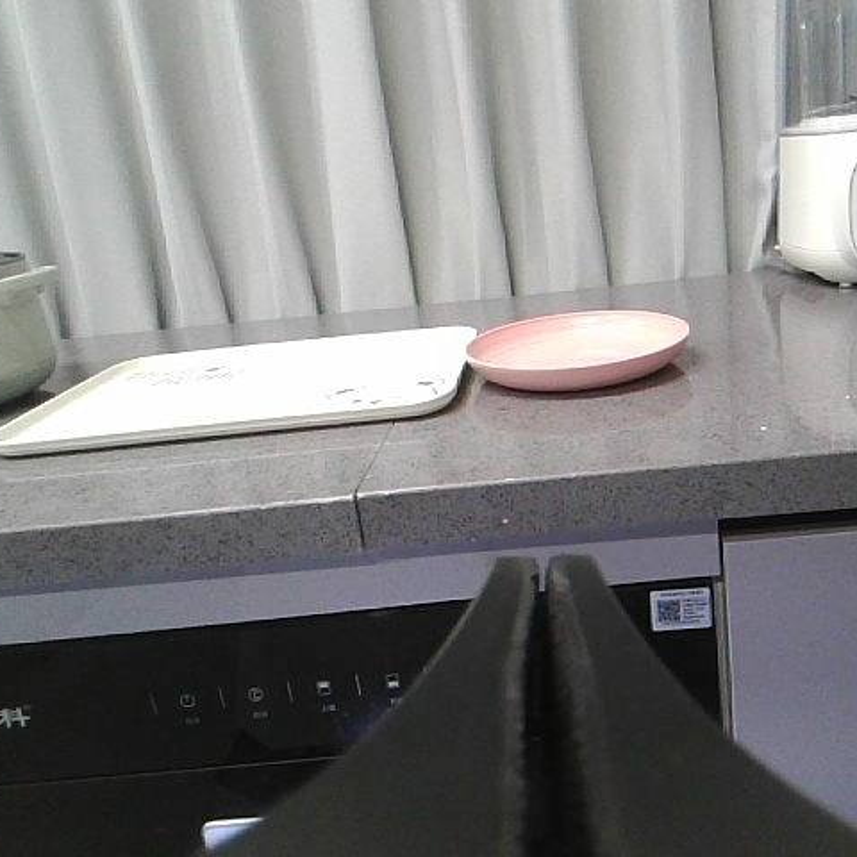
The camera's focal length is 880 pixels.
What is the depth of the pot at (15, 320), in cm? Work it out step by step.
True size ≈ 14.6 cm
Opposite edges: (15, 252), (15, 397)
Size in pixels = 397 - 252 = 145 px
Distance = focal length * true size / size in pixels = 880 * 14.6 / 145 = 88.6 cm
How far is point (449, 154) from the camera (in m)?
1.129
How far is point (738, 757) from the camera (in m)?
0.073
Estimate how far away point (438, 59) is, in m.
1.099
